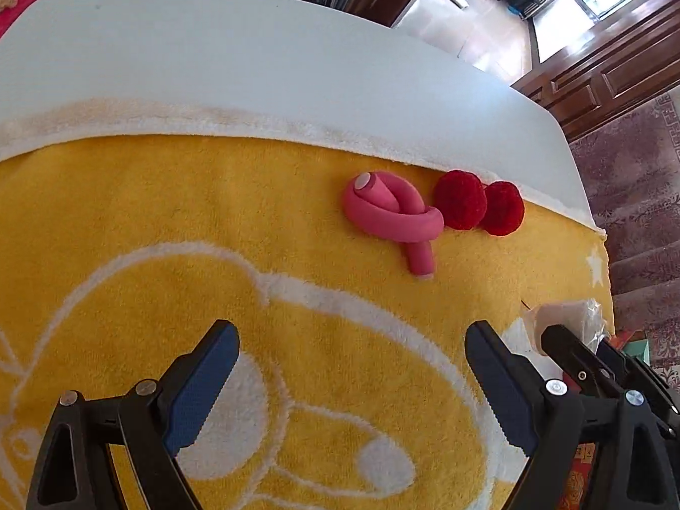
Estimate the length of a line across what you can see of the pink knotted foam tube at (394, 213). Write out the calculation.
Physical size ≈ 5.8 cm
Endpoints: (353, 178), (430, 244)
Apparent size = √((430 - 353)² + (244 - 178)²) = 101 px
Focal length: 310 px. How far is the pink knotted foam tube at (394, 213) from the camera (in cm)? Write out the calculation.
Distance from the camera = focal length · physical size / apparent size = 310 · 5.8 / 101 = 17.8 cm
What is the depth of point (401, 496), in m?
0.139
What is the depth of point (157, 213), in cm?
13.6
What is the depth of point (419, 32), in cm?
156.9
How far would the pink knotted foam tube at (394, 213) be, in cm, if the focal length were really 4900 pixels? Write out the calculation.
Distance from the camera = focal length · physical size / apparent size = 4900 · 5.8 / 101 = 281.4 cm
